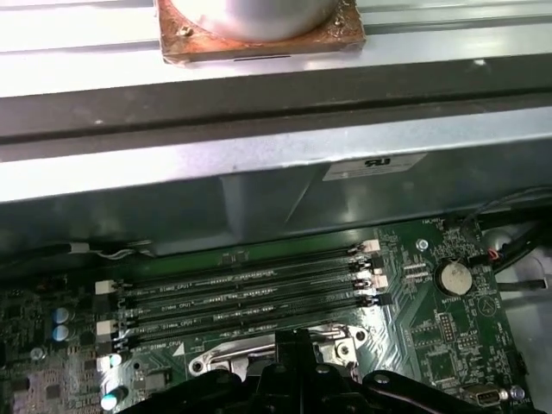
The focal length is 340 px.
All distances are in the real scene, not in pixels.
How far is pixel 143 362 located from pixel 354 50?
26.6 centimetres

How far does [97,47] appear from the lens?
0.825ft

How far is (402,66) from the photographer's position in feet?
0.22

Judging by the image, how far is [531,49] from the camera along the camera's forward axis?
28.8cm

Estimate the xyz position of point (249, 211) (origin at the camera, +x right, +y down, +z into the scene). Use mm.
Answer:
(-10, 0, 136)

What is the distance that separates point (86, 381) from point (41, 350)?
0.095ft

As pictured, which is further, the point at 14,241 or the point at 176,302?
the point at 176,302

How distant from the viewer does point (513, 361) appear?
204mm

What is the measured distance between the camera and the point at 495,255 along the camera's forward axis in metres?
0.20

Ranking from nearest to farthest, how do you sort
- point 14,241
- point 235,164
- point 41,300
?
point 235,164, point 14,241, point 41,300

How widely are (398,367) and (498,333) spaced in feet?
0.22

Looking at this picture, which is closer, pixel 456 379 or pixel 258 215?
pixel 258 215

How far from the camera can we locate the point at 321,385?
10.1 cm

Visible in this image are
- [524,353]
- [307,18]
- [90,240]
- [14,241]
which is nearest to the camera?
[14,241]

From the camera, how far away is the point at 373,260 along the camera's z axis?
0.19 metres

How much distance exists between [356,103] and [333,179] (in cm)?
4.7

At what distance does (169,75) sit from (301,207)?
173 millimetres

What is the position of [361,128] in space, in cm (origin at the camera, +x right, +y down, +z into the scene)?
(1.6, -1.6, 6.4)

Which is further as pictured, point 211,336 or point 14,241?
point 211,336

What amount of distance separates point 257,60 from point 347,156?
0.743 ft

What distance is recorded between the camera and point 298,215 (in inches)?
6.08

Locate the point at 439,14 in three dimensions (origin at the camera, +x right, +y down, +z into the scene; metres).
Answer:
(0.140, -0.167, 0.288)

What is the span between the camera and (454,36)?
0.934ft
